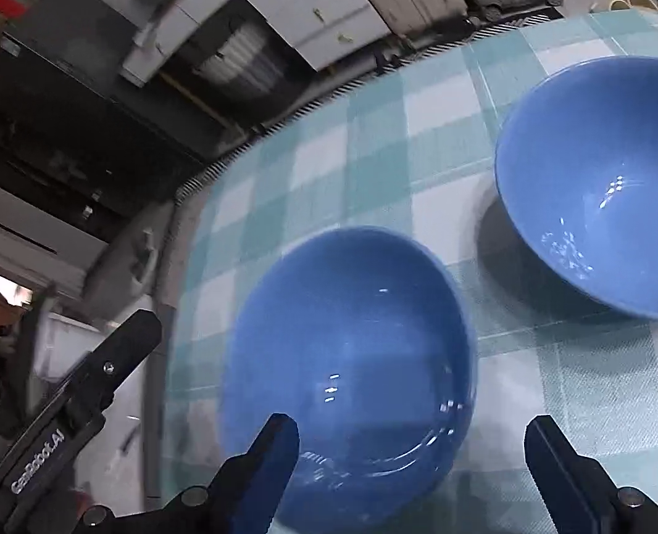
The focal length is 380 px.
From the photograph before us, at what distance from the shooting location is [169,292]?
1573 millimetres

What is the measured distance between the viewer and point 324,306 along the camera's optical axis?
0.250 meters

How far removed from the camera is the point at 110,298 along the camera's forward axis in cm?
216.2

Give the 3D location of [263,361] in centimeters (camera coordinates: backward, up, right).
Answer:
(-24.9, -6.2, -4.6)

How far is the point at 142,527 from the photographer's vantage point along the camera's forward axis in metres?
0.064

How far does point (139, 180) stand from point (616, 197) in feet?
7.357

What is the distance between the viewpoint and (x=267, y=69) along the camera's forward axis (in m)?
1.453

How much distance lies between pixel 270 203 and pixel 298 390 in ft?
0.855

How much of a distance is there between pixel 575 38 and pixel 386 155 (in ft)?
0.810

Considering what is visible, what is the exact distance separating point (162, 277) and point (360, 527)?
1754mm

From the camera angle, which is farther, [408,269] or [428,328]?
[428,328]

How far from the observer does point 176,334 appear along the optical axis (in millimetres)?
480

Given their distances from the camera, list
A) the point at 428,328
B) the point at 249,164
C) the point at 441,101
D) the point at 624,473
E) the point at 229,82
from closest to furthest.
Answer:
the point at 624,473 → the point at 428,328 → the point at 441,101 → the point at 249,164 → the point at 229,82

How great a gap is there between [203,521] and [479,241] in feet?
0.814

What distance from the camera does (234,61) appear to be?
1347mm

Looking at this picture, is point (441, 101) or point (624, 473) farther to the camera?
point (441, 101)

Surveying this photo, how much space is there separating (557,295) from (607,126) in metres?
0.117

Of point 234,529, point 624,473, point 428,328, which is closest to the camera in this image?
point 234,529

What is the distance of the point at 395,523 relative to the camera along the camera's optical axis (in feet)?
0.684

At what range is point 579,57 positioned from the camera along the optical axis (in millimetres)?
271

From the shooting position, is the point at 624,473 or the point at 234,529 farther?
the point at 624,473

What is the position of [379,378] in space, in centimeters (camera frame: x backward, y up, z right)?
(-24.5, -7.4, 3.3)

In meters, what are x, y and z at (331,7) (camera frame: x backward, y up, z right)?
(-1.149, 0.954, -0.051)
